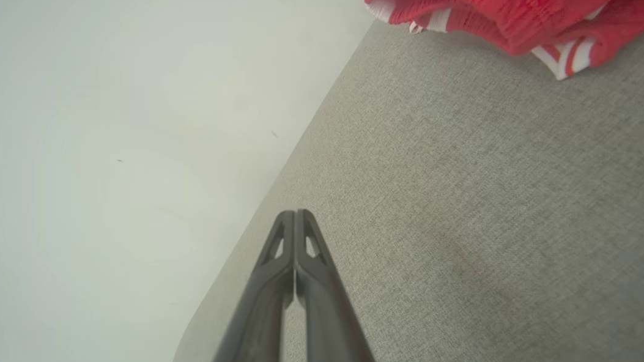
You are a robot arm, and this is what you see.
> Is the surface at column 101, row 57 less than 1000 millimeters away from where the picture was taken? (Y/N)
Y.
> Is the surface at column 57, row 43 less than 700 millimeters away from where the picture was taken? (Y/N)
Y.
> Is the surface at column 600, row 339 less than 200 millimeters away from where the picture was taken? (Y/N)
Y.
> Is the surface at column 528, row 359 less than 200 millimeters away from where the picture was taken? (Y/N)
Y.
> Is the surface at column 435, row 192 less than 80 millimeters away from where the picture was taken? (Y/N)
N.
